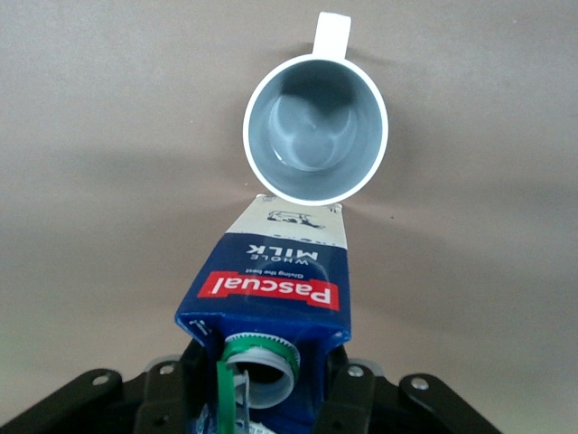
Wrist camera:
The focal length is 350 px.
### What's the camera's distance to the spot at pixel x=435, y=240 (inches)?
12.1 in

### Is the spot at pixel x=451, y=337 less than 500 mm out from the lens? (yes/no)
Yes

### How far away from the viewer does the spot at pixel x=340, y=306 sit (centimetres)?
14.2 cm

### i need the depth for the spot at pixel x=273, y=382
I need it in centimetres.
14.0 cm

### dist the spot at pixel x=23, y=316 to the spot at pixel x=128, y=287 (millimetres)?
119 mm

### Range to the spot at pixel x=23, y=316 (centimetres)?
35.2 cm

